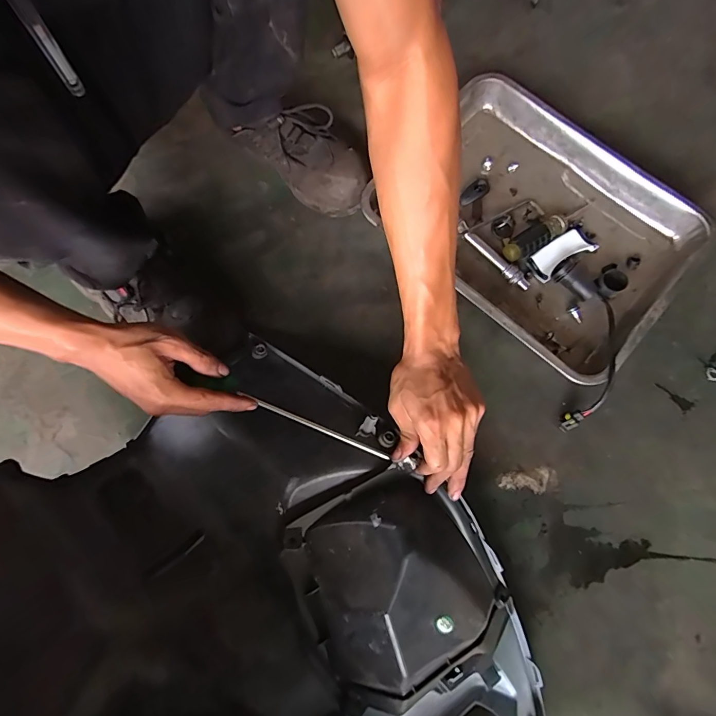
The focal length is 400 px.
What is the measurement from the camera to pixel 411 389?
14.96 inches

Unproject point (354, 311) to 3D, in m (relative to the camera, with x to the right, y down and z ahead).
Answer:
(-0.005, -0.064, 0.551)

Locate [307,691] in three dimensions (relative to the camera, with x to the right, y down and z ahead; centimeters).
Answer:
(-4.9, 32.8, 39.6)

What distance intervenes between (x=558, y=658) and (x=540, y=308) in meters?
0.418

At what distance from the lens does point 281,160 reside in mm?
544

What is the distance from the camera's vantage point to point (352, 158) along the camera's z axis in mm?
538

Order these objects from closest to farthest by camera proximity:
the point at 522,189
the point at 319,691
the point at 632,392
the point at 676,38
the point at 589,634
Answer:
1. the point at 319,691
2. the point at 589,634
3. the point at 632,392
4. the point at 522,189
5. the point at 676,38

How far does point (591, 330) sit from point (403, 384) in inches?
11.99

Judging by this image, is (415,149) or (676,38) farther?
(676,38)

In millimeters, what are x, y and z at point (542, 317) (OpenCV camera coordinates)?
(246, -54, 531)

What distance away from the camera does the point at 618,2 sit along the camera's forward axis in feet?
2.175

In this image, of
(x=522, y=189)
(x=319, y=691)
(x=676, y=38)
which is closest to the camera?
(x=319, y=691)

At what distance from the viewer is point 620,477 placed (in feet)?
1.598

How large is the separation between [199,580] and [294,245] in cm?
43.2

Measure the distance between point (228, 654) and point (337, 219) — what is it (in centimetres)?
52.1

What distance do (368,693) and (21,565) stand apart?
32.2 cm

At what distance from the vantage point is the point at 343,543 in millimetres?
403

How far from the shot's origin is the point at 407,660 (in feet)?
1.187

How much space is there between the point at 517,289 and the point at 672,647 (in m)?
0.457

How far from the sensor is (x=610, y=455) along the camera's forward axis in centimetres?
49.3

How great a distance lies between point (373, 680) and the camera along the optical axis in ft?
1.247

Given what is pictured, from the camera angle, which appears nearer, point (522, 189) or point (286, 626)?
point (286, 626)

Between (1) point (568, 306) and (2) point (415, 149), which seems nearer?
(2) point (415, 149)
